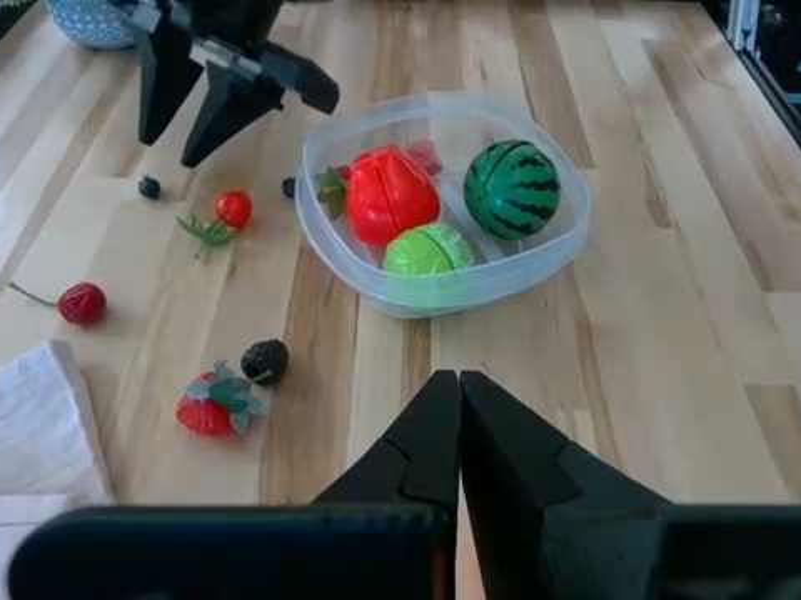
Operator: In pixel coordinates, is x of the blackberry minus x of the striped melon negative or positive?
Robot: negative
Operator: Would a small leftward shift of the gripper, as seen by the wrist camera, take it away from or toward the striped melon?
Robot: away from
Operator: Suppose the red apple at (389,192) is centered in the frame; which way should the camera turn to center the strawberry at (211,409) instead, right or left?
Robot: left
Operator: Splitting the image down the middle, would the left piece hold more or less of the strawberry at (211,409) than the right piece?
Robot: more
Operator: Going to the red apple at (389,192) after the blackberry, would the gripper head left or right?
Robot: right
